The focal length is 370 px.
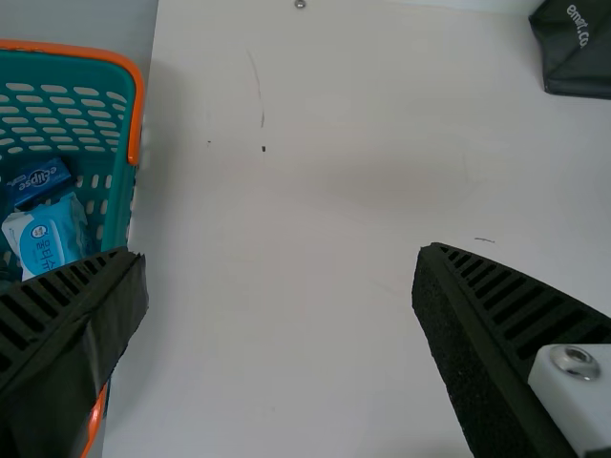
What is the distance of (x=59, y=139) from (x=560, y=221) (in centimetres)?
62.0

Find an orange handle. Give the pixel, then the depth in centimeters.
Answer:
(136, 111), 32.9 centimeters

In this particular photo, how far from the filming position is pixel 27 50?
0.357m

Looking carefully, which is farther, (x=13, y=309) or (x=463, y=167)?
(x=463, y=167)

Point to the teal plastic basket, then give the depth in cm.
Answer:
(118,195), 30.7 cm

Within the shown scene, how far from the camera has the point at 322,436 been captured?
32.7 centimetres

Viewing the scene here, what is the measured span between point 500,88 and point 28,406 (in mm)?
537

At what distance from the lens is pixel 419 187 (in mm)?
411

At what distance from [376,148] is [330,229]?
111 mm

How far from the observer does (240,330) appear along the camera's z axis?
1.132ft

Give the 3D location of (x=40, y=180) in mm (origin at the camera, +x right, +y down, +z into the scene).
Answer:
(-345, -55, 480)

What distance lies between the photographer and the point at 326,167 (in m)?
0.405

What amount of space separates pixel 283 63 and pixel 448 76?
0.205 meters

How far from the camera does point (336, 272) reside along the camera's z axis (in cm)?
37.2

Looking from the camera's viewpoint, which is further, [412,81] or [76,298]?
[412,81]

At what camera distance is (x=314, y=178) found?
1.308 ft

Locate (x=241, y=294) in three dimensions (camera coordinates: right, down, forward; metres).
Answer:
(-0.061, 0.068, 0.355)

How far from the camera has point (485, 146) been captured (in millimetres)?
438

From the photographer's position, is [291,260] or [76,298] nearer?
[76,298]
